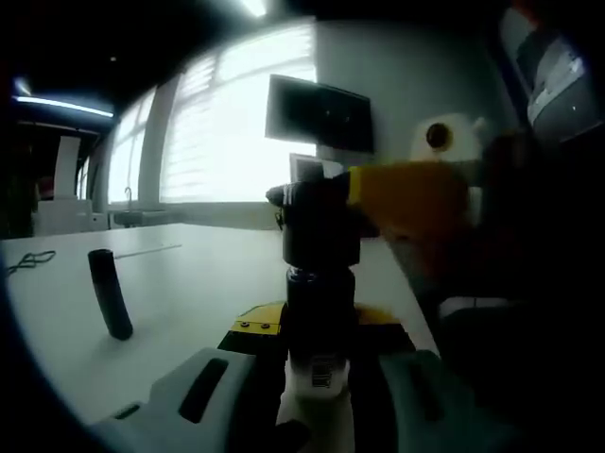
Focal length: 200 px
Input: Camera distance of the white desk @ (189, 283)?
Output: It's about 10.2in away.
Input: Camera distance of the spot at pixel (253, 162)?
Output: It's about 54.6in away.
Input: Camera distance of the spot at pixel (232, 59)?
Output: It's about 57.2in away.
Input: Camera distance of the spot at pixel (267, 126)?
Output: It's about 33.9in away.
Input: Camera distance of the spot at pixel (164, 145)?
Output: It's about 68.1in away.
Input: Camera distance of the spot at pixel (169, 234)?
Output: It's about 26.6in away.
